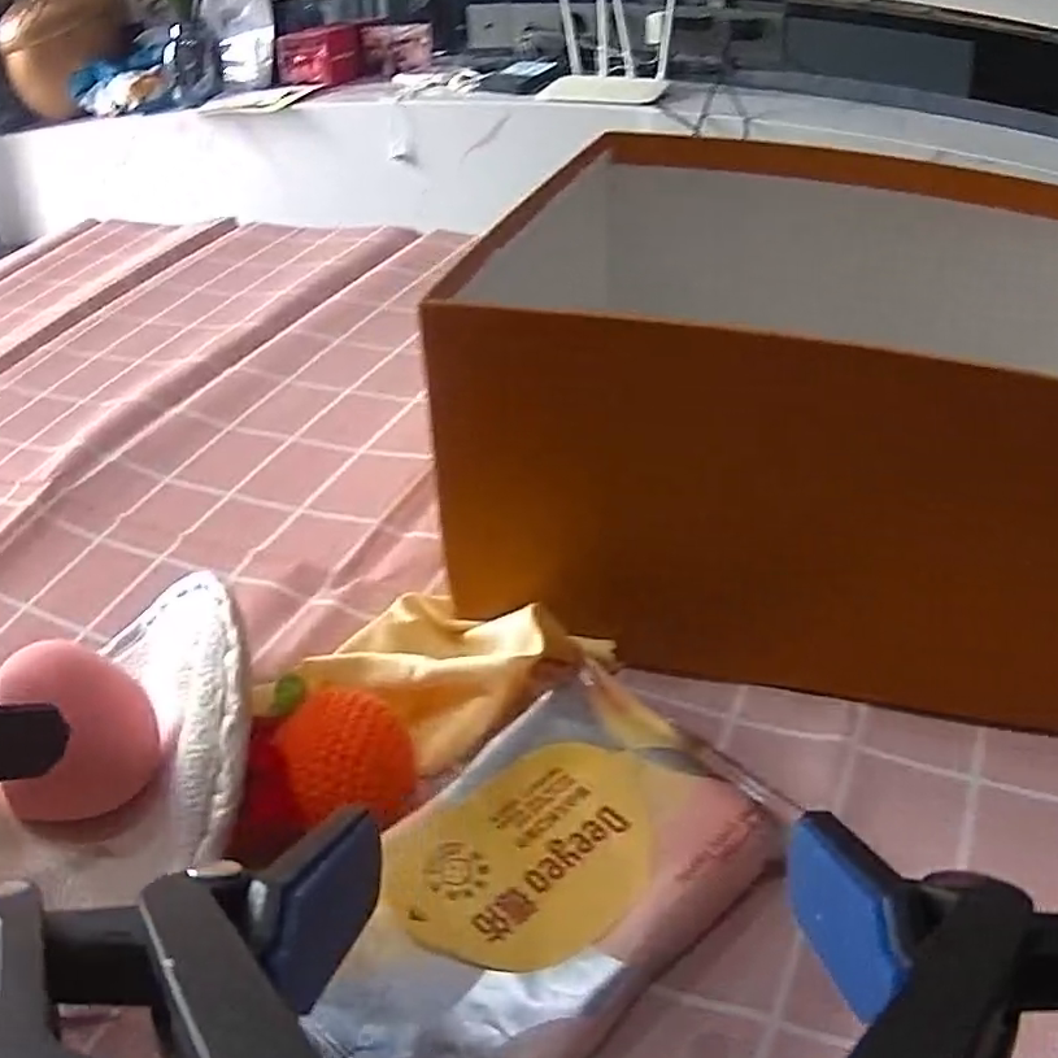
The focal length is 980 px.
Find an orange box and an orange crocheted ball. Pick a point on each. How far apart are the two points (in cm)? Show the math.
Orange box: pixel (845, 423), depth ≈ 23.7 cm
Orange crocheted ball: pixel (340, 745), depth ≈ 23.9 cm
Difference in the image plane ≈ 15.1 cm
Depth difference = 23.9 - 23.7 = 0.2 cm
Distance = √(difference in the image plane² + depth difference²) = √(15.1² + 0.2²) = 15.1 cm
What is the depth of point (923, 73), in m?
1.36
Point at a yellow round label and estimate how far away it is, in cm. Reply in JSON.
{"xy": [513, 874], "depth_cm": 21.7}
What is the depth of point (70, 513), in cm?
38.2
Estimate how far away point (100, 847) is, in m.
0.24
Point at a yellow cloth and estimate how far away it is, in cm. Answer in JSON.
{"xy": [456, 675], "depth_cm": 27.6}
